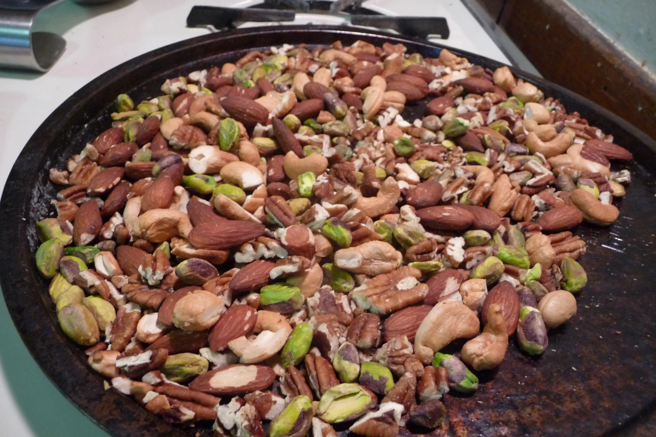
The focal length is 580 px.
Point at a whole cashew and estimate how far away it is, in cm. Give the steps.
Position in the image: (488, 342)
Edges: (475, 369), (500, 305)
Size in pixels = √((500 − 475)² + (369 − 305)²) = 69 px
Physical size ≈ 2.0 cm
Distance = focal length × physical size / size in pixels = 580 × 2.0 / 69 = 16.8 cm
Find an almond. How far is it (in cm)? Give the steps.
Position in the image: (234, 379)
Edges: (189, 384), (275, 375)
Size in pixels = √((275 − 189)² + (384 − 375)²) = 86 px
Physical size ≈ 2.3 cm
Distance = focal length × physical size / size in pixels = 580 × 2.3 / 86 = 15.5 cm
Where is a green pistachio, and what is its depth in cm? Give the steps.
Position in the image: (344, 403)
Edges: (316, 411), (370, 396)
Size in pixels = √((370 − 316)² + (411 − 396)²) = 56 px
Physical size ≈ 1.5 cm
Distance = focal length × physical size / size in pixels = 580 × 1.5 / 56 = 15.5 cm
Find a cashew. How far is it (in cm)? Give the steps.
Position in the image: (444, 328)
Edges: (414, 350), (469, 309)
Size in pixels = √((469 − 414)² + (350 − 309)²) = 69 px
Physical size ≈ 2.0 cm
Distance = focal length × physical size / size in pixels = 580 × 2.0 / 69 = 16.8 cm
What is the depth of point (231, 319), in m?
0.166
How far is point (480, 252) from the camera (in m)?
0.191
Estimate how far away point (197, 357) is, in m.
0.161
